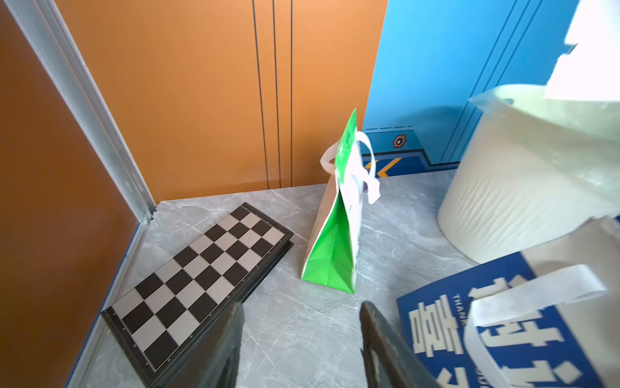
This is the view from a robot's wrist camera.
Q1. Estimate depth: the spot at 424,341.
A1. 30.4 cm

Q2. Say the depth of the spot at 545,11.
A2. 53.1 cm

Q3. Depth estimate for the spot at 529,310, please.
A3. 23.2 cm

Q4. nearer the camera? the spot at 485,100 or the spot at 330,64
A4. The spot at 485,100

